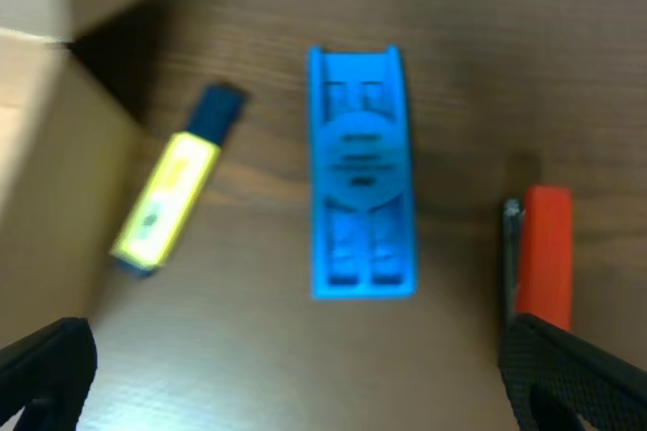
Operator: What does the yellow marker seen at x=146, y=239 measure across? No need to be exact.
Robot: Probably around 3 cm.
